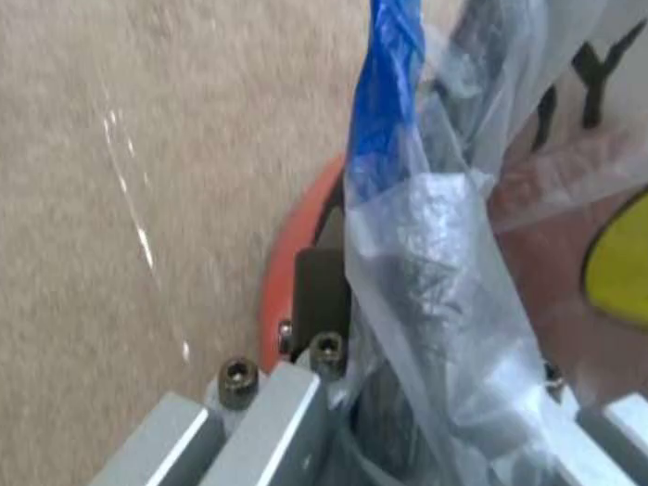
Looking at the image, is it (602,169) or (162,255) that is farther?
(162,255)

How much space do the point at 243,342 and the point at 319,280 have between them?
215mm

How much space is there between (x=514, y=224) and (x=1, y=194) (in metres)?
0.294

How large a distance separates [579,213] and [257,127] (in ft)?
0.774

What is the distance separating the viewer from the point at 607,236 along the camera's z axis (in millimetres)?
149

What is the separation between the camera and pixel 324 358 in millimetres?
93

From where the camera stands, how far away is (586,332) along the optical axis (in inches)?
6.58

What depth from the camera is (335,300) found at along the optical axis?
0.354 ft

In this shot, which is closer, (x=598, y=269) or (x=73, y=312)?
(x=598, y=269)

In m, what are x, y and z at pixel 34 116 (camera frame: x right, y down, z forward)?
(-0.189, -0.062, 0.290)

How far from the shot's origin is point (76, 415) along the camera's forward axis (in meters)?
0.274

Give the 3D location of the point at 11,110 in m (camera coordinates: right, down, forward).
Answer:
(-0.202, -0.064, 0.285)

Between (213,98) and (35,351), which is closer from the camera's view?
(35,351)

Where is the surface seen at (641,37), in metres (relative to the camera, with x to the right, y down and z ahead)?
(0.085, -0.041, 0.121)

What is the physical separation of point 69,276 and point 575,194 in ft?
0.919

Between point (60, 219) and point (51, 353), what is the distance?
0.209ft

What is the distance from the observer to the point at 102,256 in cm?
29.1

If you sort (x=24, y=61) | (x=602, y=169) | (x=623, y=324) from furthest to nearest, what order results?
(x=24, y=61)
(x=623, y=324)
(x=602, y=169)

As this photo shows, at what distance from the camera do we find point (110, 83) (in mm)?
307

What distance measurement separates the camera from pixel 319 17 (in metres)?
0.361

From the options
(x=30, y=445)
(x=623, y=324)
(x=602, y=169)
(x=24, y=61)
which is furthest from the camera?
(x=24, y=61)

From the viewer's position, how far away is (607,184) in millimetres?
141

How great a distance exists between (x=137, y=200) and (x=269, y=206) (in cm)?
9.0
